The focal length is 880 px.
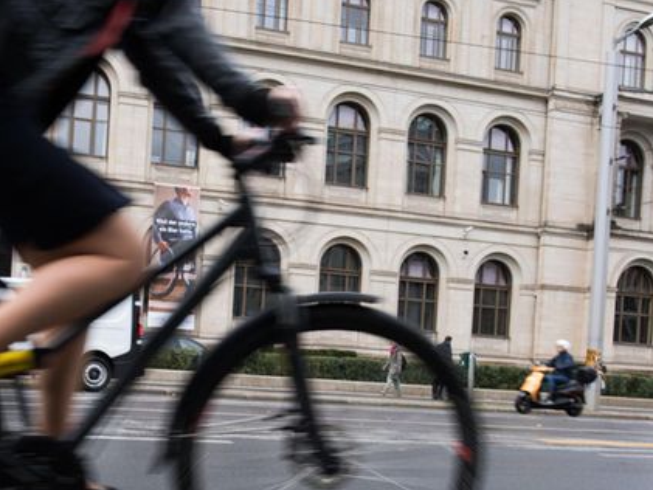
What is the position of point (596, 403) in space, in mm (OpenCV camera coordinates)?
(7172, 4335, 24710)

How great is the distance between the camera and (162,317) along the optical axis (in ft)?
8.03

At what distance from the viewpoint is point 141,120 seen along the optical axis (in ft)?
94.4

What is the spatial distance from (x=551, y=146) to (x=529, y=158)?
2.95ft

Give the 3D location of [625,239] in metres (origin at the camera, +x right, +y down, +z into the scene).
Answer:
(11.32, -0.11, 35.94)

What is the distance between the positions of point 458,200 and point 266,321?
3180 centimetres

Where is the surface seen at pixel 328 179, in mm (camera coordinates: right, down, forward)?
(-24, -2318, 31889)

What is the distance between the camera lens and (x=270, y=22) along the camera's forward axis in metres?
31.7

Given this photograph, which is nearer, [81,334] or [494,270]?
[81,334]

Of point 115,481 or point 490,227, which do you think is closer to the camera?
point 115,481

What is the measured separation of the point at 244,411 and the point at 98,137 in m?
27.4

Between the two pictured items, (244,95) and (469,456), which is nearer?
(244,95)

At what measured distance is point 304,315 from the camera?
101 inches

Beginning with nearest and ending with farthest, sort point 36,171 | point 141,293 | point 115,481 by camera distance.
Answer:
point 36,171
point 141,293
point 115,481

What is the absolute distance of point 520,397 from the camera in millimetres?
21725

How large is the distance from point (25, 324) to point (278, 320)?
731 mm

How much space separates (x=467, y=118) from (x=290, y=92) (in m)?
32.7

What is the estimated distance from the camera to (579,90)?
35480mm

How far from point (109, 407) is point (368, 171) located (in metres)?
30.8

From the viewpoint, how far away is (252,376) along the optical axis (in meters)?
2.60

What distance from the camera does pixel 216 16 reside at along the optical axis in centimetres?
3047

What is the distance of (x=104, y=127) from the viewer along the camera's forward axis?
28711 mm

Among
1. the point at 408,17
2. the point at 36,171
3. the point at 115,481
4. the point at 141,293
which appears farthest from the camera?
the point at 408,17
